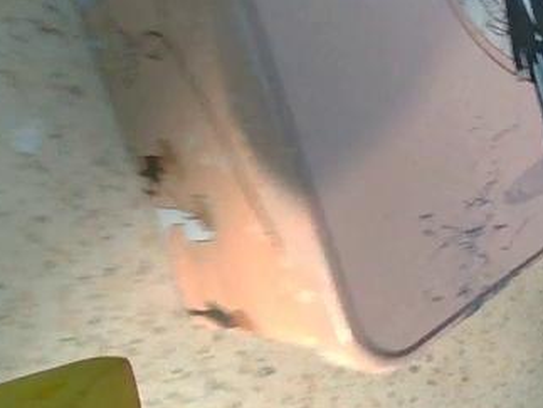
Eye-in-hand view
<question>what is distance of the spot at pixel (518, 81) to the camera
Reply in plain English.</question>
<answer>The range from the camera to the spot at pixel (518, 81) is 0.182 meters.</answer>
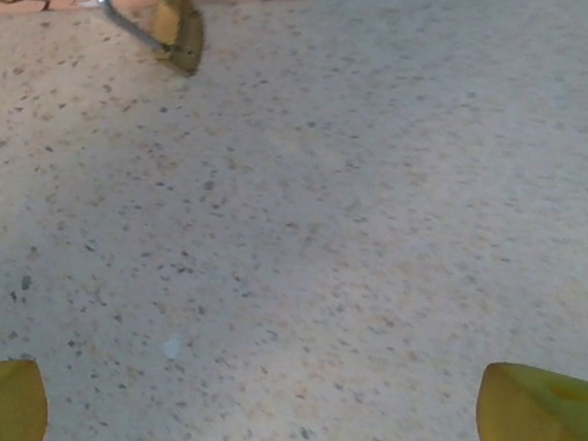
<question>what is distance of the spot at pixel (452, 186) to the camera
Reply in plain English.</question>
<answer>The range from the camera to the spot at pixel (452, 186) is 0.312 meters.</answer>
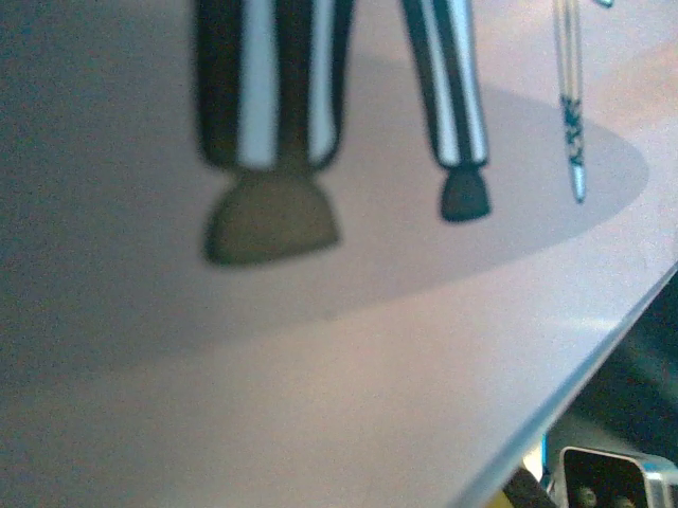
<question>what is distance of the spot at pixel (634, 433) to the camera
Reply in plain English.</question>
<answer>The range from the camera to the spot at pixel (634, 433) is 0.519 meters.</answer>
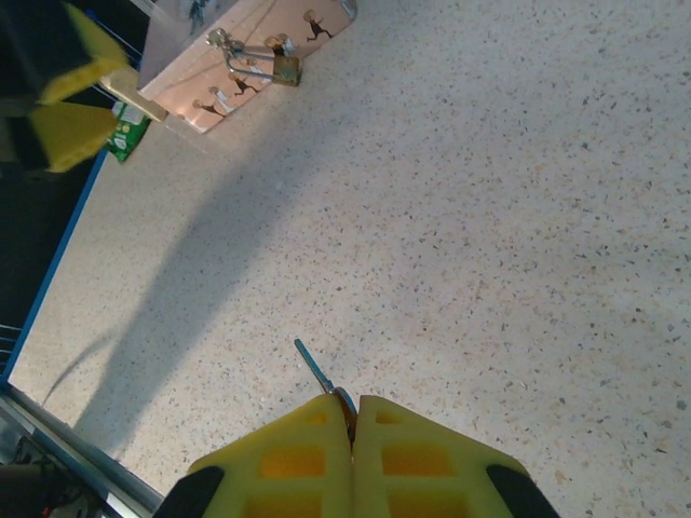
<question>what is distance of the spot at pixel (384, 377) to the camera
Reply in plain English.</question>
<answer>The range from the camera to the spot at pixel (384, 377) is 0.266 meters.</answer>
